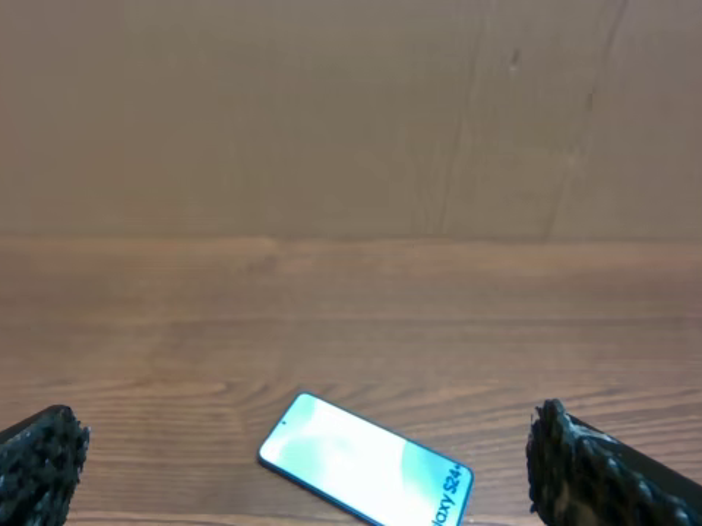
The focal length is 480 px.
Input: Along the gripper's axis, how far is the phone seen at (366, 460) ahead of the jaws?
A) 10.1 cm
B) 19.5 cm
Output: B
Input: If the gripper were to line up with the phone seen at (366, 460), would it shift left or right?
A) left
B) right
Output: B
